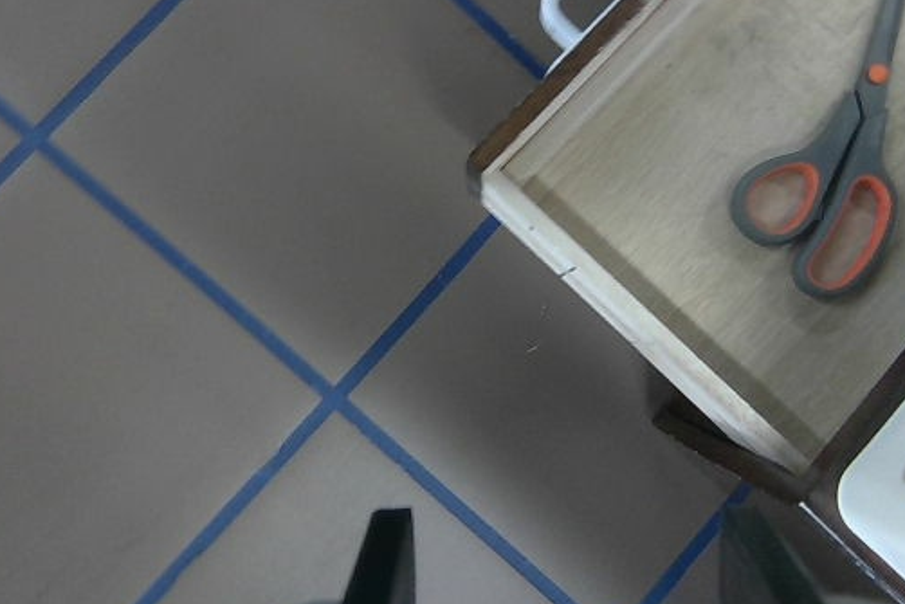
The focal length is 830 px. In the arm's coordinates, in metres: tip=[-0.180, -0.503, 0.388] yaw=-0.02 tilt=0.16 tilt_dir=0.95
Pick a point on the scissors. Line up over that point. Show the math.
Scissors: at (826, 195)
Where the gripper would land: (466, 354)
Offset right in the image: about 0.187 m
Offset up in the image: about 0.095 m
Image right, in the arm's axes = (cos(yaw), sin(yaw)) = (cos(-0.02), sin(-0.02)) = (1.000, -0.020)
Image up, in the arm's axes = (-sin(yaw), cos(yaw)) = (0.020, 1.000)
Move = offset right * image right + offset up * image up = 0.187 * (1.000, -0.020) + 0.095 * (0.020, 1.000) = (0.189, 0.091) m
Goal = tip + move = (-0.180, -0.503) + (0.189, 0.091) = (0.009, -0.412) m
Length of the move = sqrt(0.189^2 + 0.091^2) = 0.210 m
Lined up to begin with (within 0.02 m)? 0.210 >= 0.02, so no
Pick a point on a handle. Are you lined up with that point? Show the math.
Handle: at (839, 258)
Where the gripper would land: (466, 354)
Offset right in the image: about 0.192 m
Offset up in the image: about 0.061 m
Image right, in the arm's axes = (cos(yaw), sin(yaw)) = (cos(-0.02), sin(-0.02)) = (1.000, -0.020)
Image up, in the arm's axes = (-sin(yaw), cos(yaw)) = (0.020, 1.000)
Move = offset right * image right + offset up * image up = 0.192 * (1.000, -0.020) + 0.061 * (0.020, 1.000) = (0.193, 0.057) m
Goal = tip + move = (-0.180, -0.503) + (0.193, 0.057) = (0.013, -0.446) m
Length of the move = sqrt(0.193^2 + 0.057^2) = 0.201 m
Lined up (within 0.02 m)? 0.201 >= 0.02, so no
